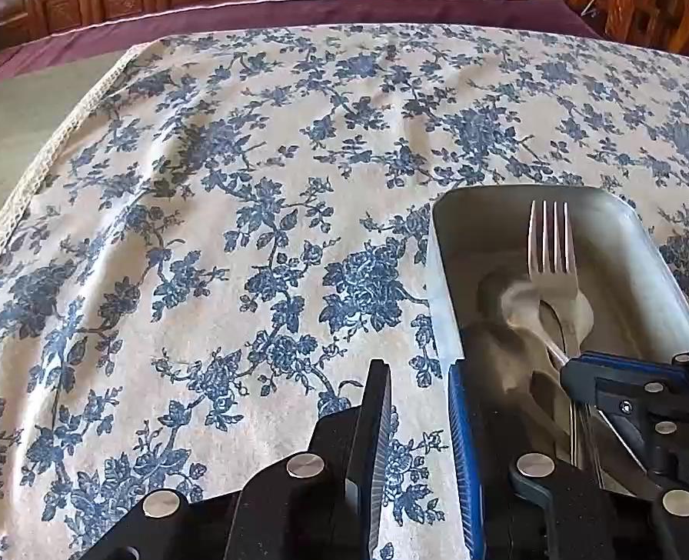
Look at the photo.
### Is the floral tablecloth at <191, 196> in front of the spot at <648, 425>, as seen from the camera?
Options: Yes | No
No

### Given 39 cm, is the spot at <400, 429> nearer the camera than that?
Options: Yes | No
Yes

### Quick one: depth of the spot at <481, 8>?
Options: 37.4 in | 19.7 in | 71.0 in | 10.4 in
37.4 in

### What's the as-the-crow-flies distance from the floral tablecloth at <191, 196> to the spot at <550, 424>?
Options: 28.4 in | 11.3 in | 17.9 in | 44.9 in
11.3 in

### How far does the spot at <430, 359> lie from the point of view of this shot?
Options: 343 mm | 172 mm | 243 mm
243 mm

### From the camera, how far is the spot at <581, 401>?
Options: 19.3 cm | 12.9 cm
19.3 cm

